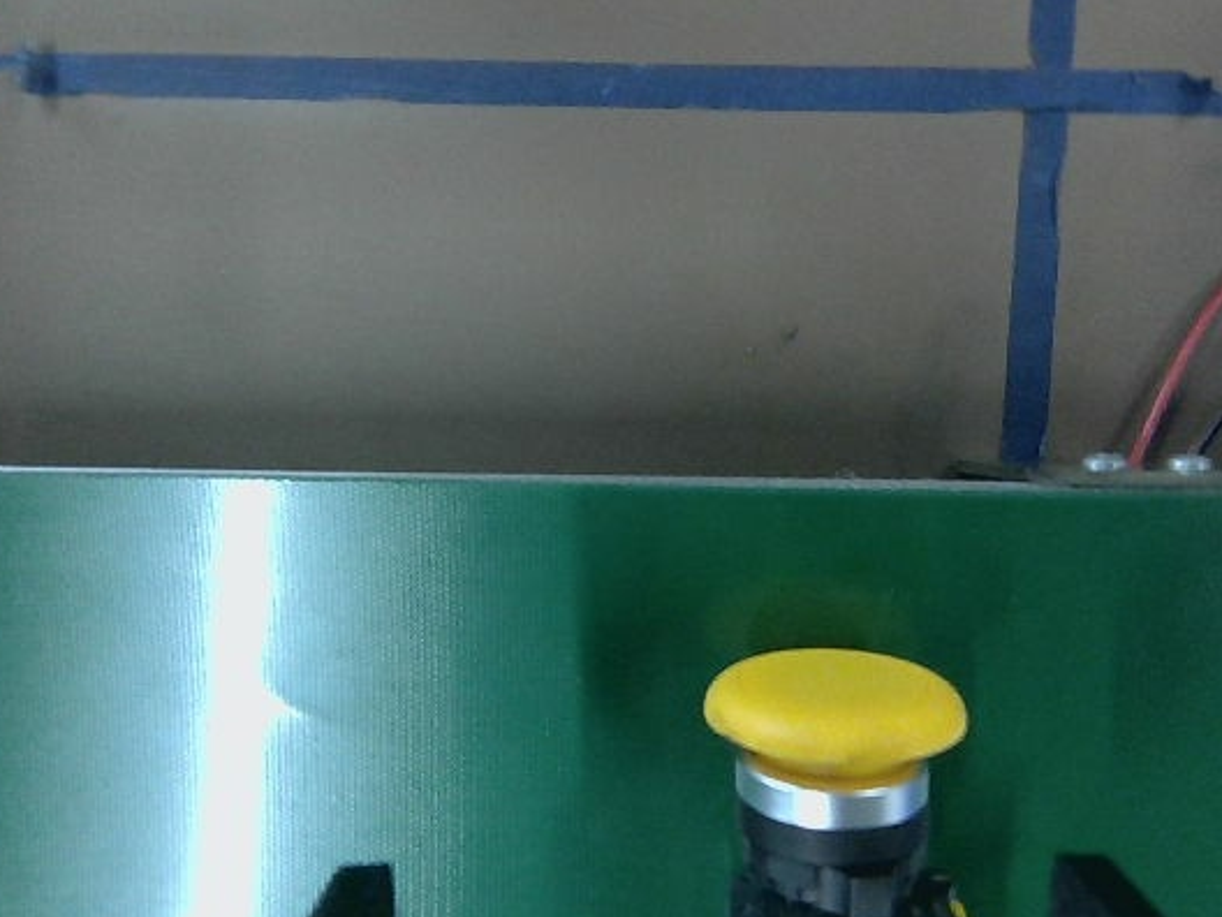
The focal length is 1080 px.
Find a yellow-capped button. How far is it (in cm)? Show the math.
Location: (841, 721)
Edges: (707, 720), (966, 720)
Size in the image = 966 - 707 = 259 px
Physical size ~ 4.0 cm
Depth = focal length * physical size / size in the image = 1080 * 4.0 / 259 = 16.7 cm
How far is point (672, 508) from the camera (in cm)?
18.1
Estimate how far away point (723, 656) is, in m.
0.183
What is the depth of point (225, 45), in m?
0.252
